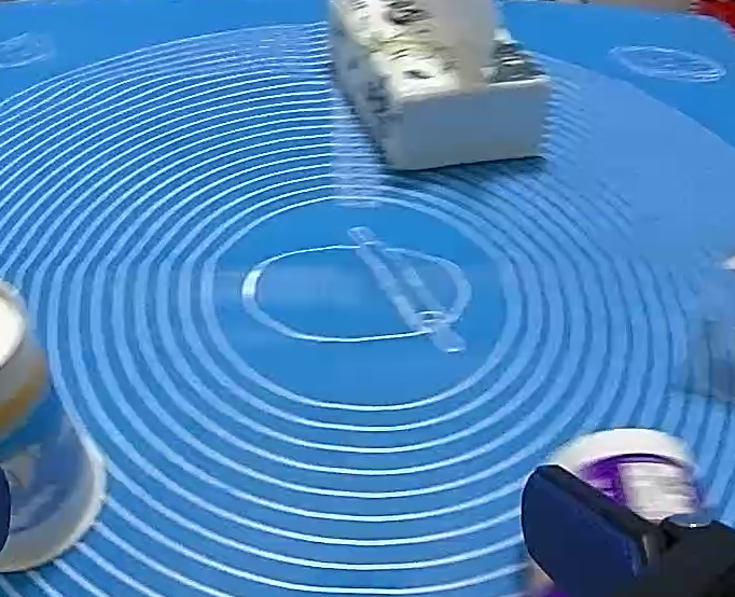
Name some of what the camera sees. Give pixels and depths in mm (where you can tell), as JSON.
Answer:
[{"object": "purple cup", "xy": [626, 481]}, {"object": "tissue box", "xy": [432, 82], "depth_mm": 391}]

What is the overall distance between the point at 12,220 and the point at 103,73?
0.154 m

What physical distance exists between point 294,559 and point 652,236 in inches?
9.77

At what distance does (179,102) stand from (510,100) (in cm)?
19.5

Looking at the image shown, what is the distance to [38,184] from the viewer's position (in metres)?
0.396

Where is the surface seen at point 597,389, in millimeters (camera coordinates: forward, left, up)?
(319, -94, -37)

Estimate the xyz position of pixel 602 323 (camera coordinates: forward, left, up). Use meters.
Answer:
(0.347, -0.105, -0.011)

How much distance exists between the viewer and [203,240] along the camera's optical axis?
37.1cm

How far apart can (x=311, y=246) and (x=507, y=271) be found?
91mm

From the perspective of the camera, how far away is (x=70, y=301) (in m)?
0.335

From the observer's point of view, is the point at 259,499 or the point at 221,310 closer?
the point at 259,499

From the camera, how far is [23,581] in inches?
9.41

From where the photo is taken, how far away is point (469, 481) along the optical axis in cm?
28.4

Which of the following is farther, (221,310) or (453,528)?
(221,310)

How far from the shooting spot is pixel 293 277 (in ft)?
1.168

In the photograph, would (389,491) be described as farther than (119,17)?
No

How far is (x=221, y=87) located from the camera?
0.477m

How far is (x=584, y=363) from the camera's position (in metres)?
0.330
